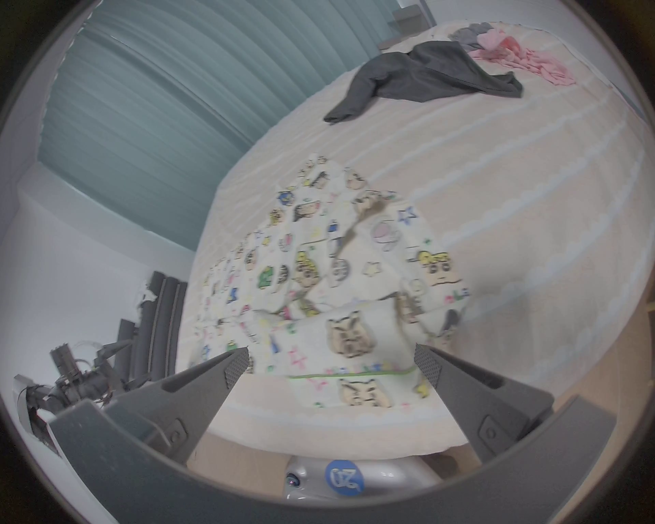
From the lens, the spot at pixel column 281, row 254 is about 324 mm away.
Out of the spot at pixel column 300, row 375 and the spot at pixel column 291, row 141, closest to the camera is the spot at pixel column 300, row 375.
The distance between the lens and the spot at pixel column 220, row 317 is 371 mm.
The camera is separated from the spot at pixel column 284, row 248 by 325 mm.
The spot at pixel column 251, row 145 appears at a camera distance of 1275 mm.
